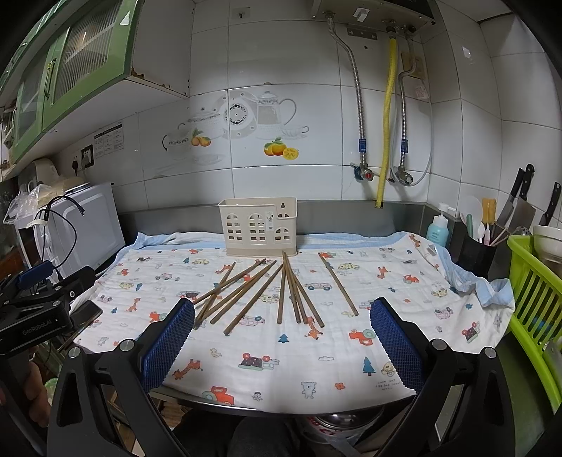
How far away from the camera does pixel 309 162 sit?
605 millimetres

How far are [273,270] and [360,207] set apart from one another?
33.8 cm

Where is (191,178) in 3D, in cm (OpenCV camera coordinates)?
(-28.2, -19.4, 62.8)

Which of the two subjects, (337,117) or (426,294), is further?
(337,117)

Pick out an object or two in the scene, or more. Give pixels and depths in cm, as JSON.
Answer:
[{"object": "printed cloth", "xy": [351, 369], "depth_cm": 25.5}, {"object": "holder", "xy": [258, 227], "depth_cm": 53.5}]

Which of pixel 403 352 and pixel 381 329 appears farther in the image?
pixel 381 329

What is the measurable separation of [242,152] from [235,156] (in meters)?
0.026

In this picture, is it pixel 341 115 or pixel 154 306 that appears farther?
pixel 341 115

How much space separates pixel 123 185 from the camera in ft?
2.075

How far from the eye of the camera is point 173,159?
602 millimetres

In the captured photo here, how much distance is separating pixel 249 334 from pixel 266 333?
0.029 m

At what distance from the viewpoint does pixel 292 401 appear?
217 millimetres

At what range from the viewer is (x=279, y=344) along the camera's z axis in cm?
31.1

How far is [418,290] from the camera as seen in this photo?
15.49 inches

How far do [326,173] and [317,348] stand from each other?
489 millimetres

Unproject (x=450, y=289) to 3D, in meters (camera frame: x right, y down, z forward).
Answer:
(0.397, 0.118, 0.379)

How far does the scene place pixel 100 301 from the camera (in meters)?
0.370

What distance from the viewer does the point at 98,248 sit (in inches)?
19.92
